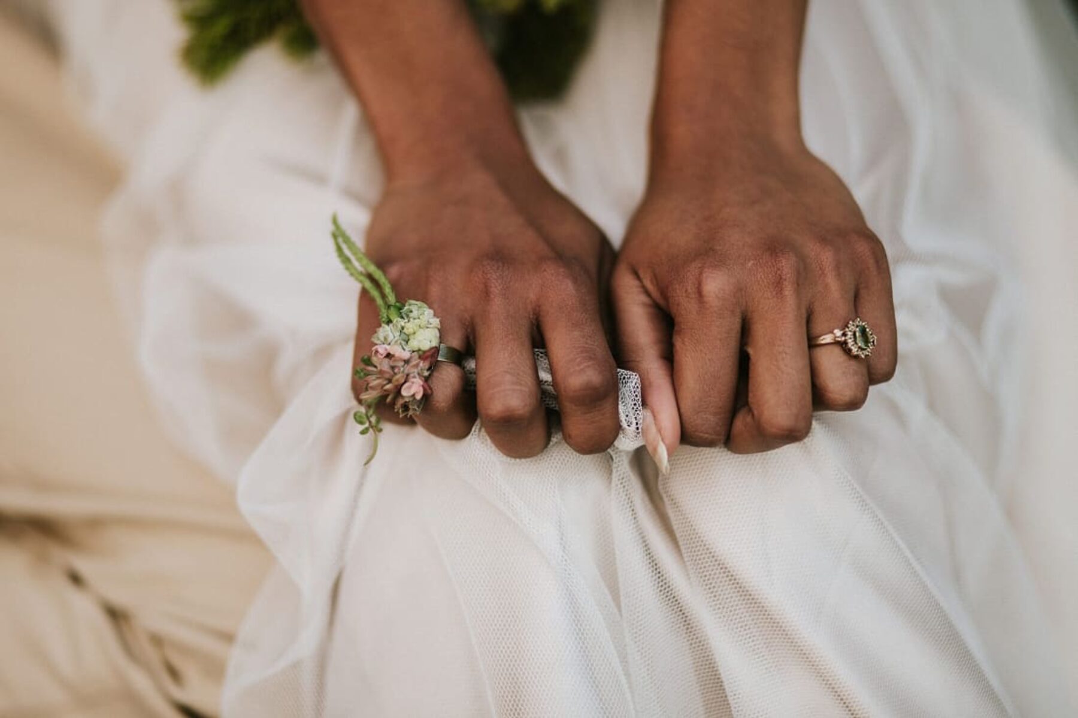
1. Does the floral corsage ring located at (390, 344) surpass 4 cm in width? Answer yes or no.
No.
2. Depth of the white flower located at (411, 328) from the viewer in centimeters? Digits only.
30.5
